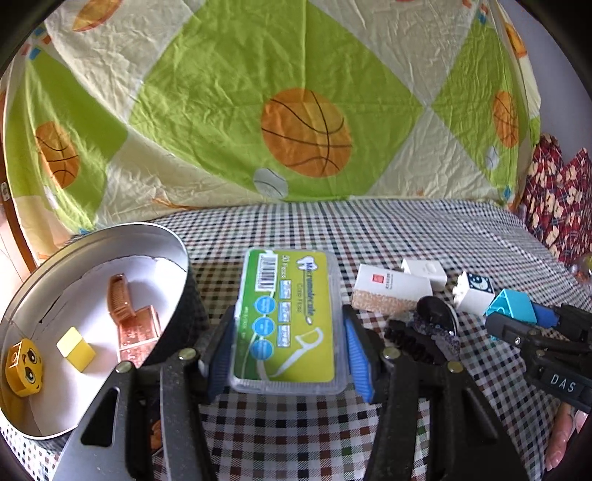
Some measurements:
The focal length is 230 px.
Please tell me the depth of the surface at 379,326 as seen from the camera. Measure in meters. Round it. Around 0.18 m.
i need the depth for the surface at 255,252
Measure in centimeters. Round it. Estimated at 12 cm.
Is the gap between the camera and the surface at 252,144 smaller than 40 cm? Yes.
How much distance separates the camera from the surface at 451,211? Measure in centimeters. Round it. Its depth is about 39 cm.
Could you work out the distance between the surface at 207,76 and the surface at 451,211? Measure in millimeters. I get 523 mm.
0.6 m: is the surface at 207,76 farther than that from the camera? No.
